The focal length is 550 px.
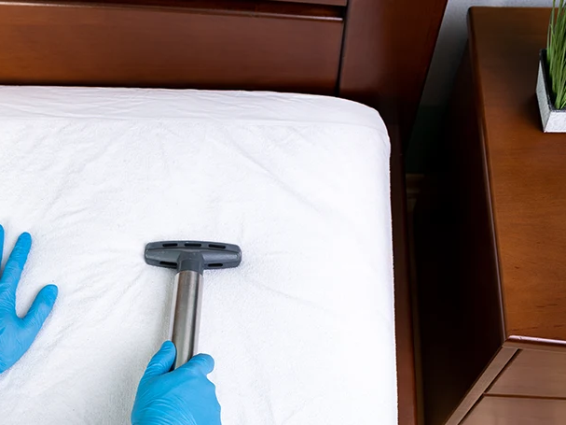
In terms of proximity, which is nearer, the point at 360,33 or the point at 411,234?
the point at 360,33

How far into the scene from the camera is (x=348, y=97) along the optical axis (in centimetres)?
97

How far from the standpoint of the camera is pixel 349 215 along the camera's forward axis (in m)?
0.80

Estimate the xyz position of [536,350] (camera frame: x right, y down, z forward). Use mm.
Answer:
(318, 173, 699)

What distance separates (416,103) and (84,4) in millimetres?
577

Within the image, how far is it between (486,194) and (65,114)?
0.65 meters

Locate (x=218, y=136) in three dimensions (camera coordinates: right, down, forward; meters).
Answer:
(-0.10, -0.12, 0.84)

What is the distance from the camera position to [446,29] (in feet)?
3.37

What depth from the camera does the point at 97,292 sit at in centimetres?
73

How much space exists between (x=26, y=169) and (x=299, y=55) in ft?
1.52

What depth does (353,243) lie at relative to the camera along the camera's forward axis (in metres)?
0.78

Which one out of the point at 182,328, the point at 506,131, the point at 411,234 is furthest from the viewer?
the point at 411,234

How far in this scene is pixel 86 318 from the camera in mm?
715

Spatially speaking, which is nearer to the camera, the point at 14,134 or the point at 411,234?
the point at 14,134

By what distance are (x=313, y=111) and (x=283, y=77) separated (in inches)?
4.0

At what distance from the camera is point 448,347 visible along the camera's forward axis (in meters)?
1.10

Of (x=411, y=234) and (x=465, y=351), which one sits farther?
(x=411, y=234)

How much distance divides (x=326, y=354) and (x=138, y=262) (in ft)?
0.93

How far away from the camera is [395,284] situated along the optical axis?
0.90 m

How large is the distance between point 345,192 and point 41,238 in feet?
1.45

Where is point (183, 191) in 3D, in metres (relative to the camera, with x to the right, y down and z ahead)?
(-0.15, -0.03, 0.80)

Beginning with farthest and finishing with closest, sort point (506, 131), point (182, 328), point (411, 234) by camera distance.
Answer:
point (411, 234) → point (506, 131) → point (182, 328)

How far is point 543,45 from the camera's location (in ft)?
2.90
